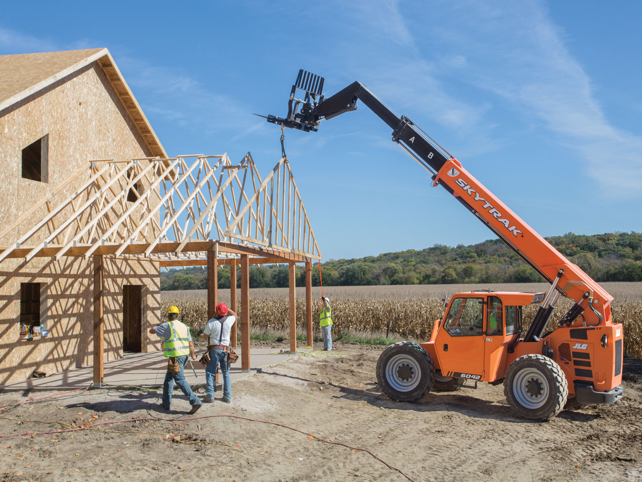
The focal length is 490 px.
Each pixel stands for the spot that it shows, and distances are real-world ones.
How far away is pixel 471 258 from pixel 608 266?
2092 cm

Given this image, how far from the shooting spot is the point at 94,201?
11.4 metres

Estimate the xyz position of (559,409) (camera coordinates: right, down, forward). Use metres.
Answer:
(4.10, 2.90, 8.44)

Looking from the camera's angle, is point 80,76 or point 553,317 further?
point 553,317

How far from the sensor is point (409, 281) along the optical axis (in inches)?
2063

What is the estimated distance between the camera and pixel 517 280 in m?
43.4

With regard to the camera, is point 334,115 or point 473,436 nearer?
point 473,436

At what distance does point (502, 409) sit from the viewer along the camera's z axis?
966 cm

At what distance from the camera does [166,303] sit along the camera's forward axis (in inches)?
1127

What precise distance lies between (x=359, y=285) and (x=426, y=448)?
48.3 meters

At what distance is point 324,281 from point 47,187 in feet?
160

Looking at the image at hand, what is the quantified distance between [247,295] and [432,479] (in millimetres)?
6164

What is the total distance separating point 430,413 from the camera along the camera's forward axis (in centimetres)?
931

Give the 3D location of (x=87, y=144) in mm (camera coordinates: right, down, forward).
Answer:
(-6495, -2686, 13672)

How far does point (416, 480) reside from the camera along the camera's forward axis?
241 inches

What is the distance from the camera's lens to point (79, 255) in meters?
9.82

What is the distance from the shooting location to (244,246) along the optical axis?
37.2 feet

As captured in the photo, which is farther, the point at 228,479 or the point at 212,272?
the point at 212,272

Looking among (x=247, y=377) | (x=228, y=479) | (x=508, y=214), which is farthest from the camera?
(x=247, y=377)

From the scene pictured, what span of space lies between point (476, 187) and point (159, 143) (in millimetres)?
11118

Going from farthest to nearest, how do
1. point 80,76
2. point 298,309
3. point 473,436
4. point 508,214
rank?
point 298,309
point 80,76
point 508,214
point 473,436

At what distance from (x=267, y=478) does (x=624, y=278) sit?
3894 centimetres

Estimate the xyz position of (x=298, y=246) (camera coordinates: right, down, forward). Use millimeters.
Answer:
(-696, 166, 15086)
